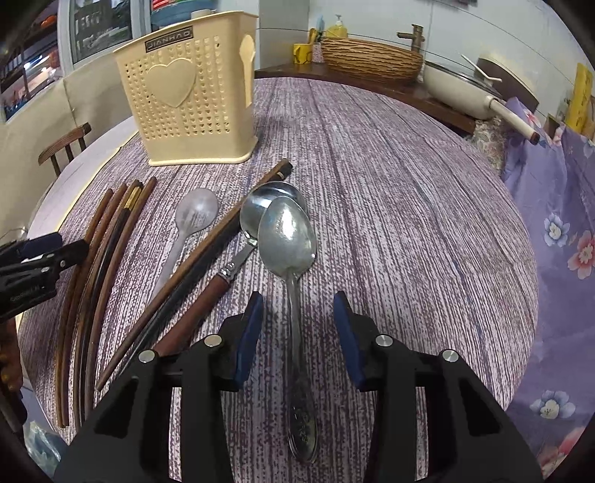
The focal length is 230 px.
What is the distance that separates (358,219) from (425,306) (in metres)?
0.08

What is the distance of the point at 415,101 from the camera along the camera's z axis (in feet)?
1.66

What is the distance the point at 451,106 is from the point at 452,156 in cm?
41.3

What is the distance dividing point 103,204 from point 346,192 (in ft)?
0.83

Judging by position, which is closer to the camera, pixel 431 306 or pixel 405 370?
pixel 405 370

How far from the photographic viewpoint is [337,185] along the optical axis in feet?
0.66

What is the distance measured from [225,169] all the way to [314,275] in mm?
144

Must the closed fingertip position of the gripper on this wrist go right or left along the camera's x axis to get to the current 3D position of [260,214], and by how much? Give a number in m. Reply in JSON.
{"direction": "left", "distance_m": 0.026}

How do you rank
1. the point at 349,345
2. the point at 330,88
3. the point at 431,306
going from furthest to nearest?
the point at 330,88 > the point at 431,306 > the point at 349,345

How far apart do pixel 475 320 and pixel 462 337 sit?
0.063 feet

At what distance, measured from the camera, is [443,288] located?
0.13 m

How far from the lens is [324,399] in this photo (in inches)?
3.70

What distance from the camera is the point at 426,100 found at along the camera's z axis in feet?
1.64

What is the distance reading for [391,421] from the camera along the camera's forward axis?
0.04 metres

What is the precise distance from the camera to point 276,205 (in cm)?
14.7

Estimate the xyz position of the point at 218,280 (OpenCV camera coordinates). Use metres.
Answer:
(-0.048, 0.024, 0.130)

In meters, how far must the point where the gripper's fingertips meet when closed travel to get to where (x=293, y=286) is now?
0.01

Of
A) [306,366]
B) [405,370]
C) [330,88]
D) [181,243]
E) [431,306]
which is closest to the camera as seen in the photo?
[405,370]

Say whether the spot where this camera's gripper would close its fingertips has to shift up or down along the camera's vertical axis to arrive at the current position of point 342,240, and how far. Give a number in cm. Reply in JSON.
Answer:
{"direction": "up", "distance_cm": 3.6}

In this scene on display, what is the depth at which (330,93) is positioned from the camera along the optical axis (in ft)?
1.36

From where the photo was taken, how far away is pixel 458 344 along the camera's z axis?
0.11 m

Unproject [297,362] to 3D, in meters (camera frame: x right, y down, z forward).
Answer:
(0.000, 0.064, 0.107)

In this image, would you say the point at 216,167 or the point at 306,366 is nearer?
the point at 306,366

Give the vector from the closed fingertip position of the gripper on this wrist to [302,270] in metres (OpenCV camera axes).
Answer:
(0.001, -0.018, 0.011)

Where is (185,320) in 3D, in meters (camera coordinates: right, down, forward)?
(-0.064, 0.045, 0.113)

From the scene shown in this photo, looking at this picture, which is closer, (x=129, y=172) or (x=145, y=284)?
(x=145, y=284)

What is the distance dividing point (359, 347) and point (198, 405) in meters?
0.06
